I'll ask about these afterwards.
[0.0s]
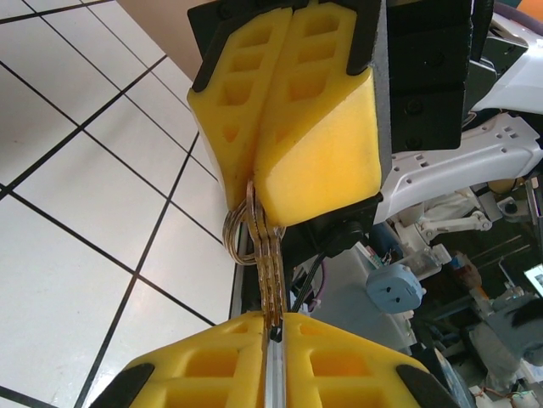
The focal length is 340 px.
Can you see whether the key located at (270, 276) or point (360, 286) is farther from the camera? point (360, 286)
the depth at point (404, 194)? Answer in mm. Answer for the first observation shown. 355 millimetres
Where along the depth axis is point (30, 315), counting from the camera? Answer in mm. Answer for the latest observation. 184 millimetres
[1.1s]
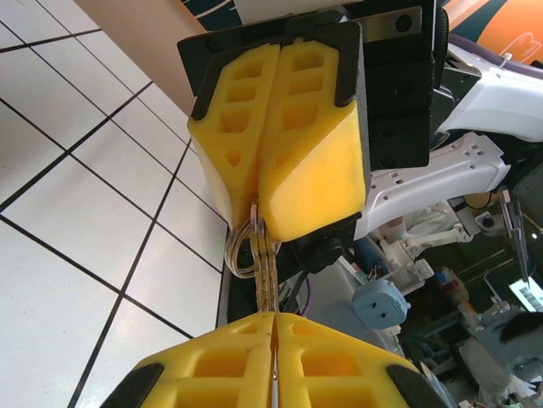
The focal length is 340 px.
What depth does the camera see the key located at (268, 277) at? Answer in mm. 95 millimetres
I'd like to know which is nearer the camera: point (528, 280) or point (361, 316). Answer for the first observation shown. point (361, 316)
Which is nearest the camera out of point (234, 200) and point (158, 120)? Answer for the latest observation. point (234, 200)
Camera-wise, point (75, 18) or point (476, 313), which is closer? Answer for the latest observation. point (75, 18)
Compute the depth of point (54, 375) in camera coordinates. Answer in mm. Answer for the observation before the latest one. 178 millimetres
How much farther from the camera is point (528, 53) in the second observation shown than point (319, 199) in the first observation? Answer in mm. 538 millimetres
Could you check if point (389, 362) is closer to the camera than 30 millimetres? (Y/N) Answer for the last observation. N
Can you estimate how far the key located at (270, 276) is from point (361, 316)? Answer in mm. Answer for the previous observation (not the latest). 549 millimetres
